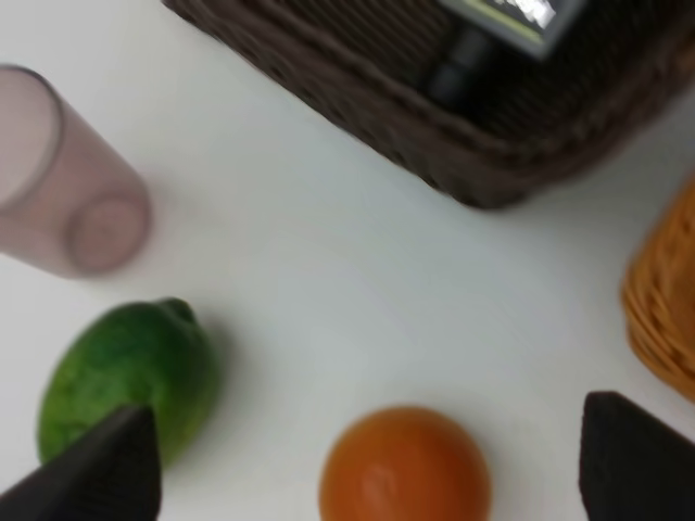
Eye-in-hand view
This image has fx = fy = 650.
Along the camera's viewing axis, the cup at (54, 173) is 267 millimetres out.
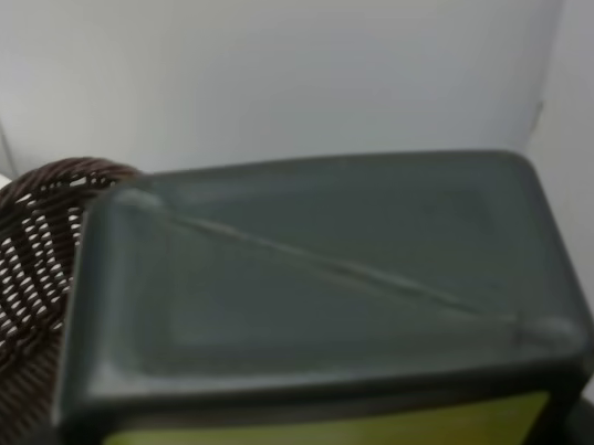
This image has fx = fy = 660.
Along the camera's viewing axis, the spot at (133, 44) is 457 millimetres out.
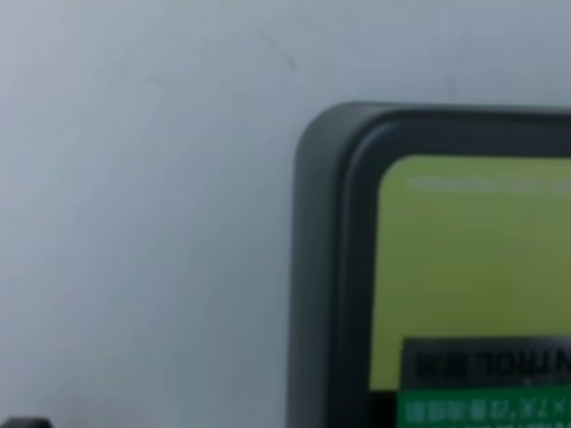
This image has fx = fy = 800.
Along the camera's viewing axis, the spot at (208, 43) is 140 millimetres out.
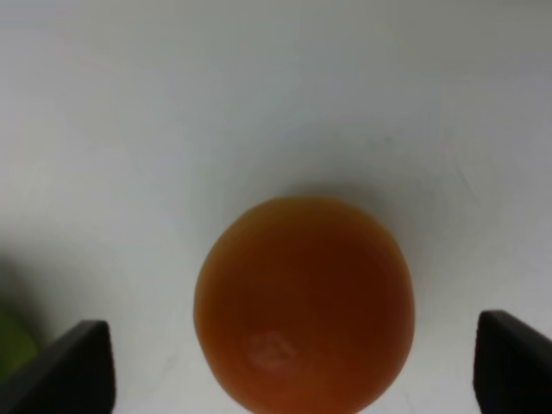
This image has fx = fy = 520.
Along the camera's viewing axis, the peach at (304, 302) is 140 millimetres out.
